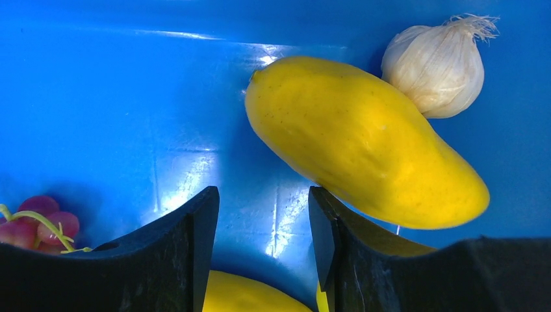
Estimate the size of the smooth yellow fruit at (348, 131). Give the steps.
Real size ≈ 11.9 cm
Endpoints: (254, 72), (479, 214)
Apparent size = sqrt((479 - 254)^2 + (214 - 72)^2) = 266 px
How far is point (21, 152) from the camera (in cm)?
16.3
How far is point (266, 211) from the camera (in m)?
0.178
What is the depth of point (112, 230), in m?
0.178
